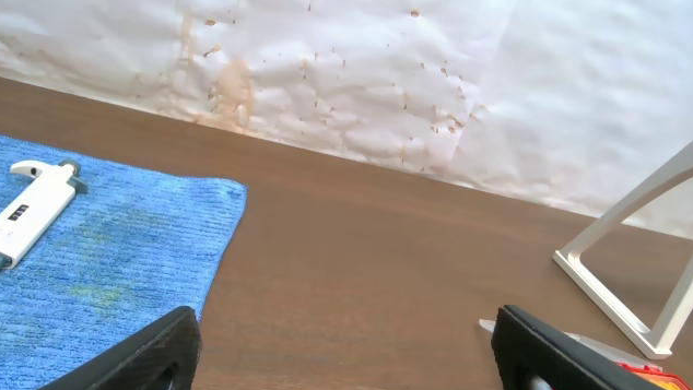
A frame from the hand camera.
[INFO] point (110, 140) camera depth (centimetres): 45.8
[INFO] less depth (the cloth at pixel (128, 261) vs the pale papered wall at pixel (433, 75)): cloth
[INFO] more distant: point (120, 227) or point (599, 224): point (599, 224)
